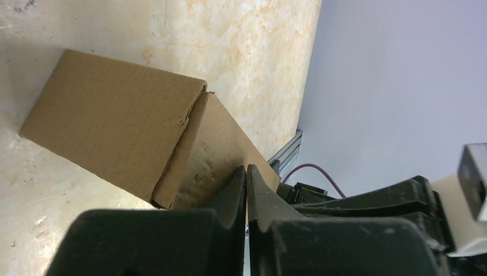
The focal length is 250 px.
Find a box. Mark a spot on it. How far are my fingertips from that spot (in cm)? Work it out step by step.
Where the fingertips would meet: at (247, 170), depth ≈ 14.9 cm
Box: at (127, 117), depth ≈ 10.5 cm
Ahead = object depth − fingertip depth = 10.5 − 14.9 = -4.4 cm
Right of the fingertips ≈ -5.1 cm
Down from the fingertips ≈ -2.8 cm
Total distance = √(ahead² + right² + down²) = √((-4.4)² + (-5.1)² + (-2.8)²) = 7.3 cm
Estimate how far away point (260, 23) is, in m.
0.327
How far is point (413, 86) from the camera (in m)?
0.579
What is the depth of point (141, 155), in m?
0.097
